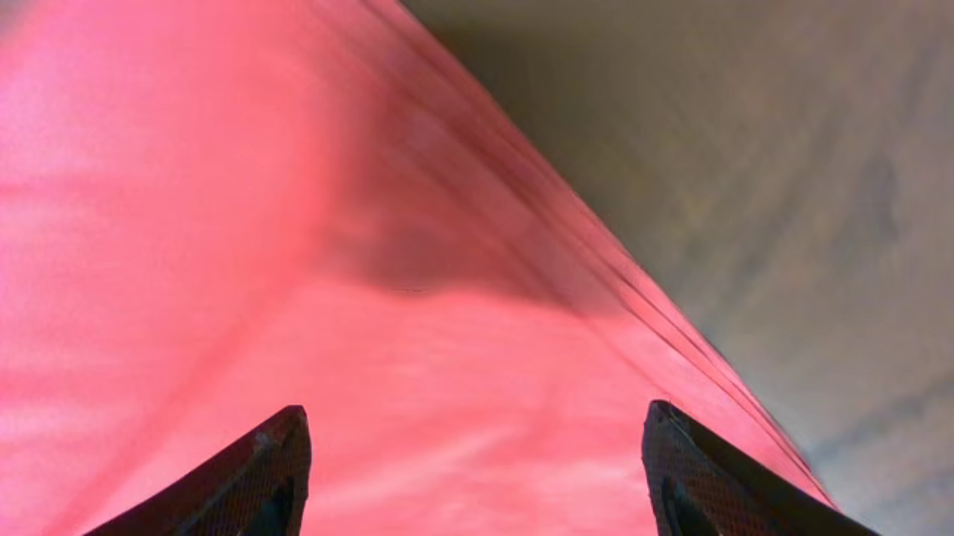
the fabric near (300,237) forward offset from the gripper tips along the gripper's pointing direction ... 9.1 cm
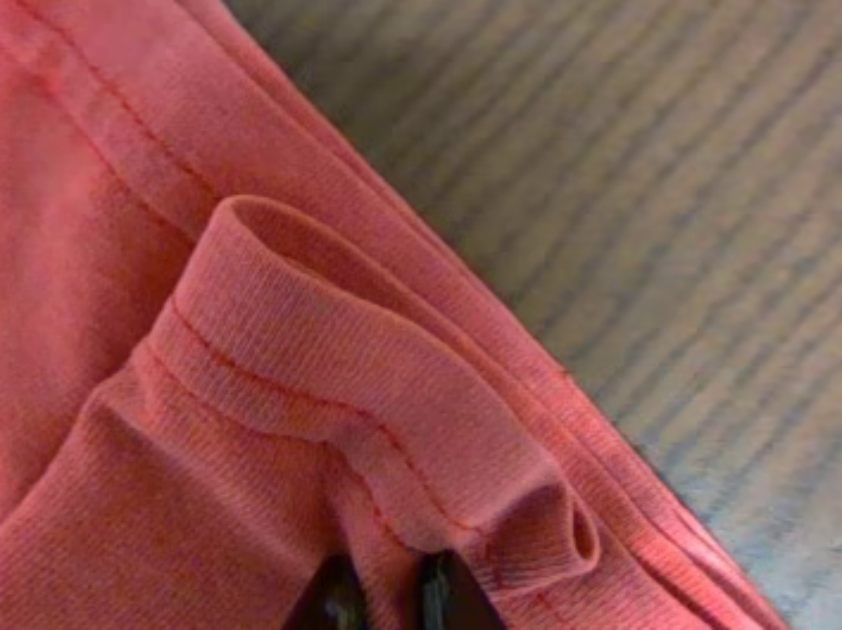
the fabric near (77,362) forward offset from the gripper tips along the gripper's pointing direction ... 1.7 cm
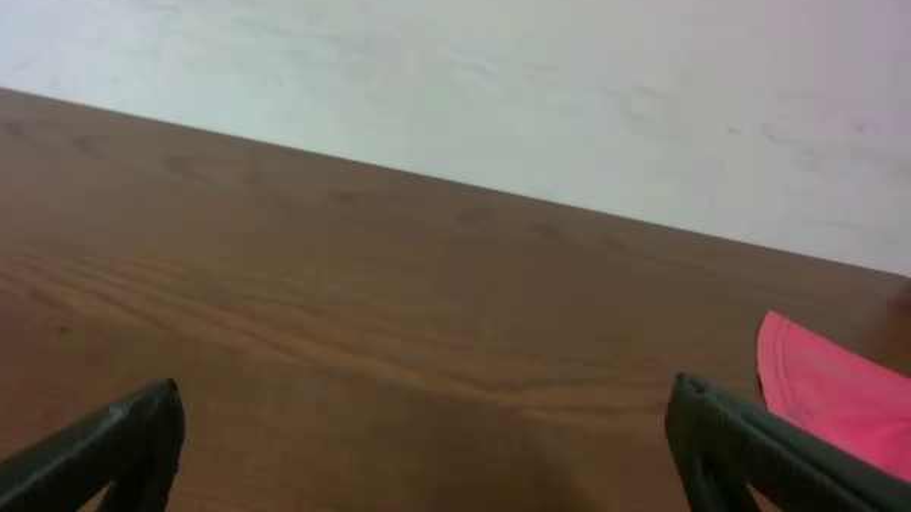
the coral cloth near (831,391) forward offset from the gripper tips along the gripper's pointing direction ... 23.0 cm
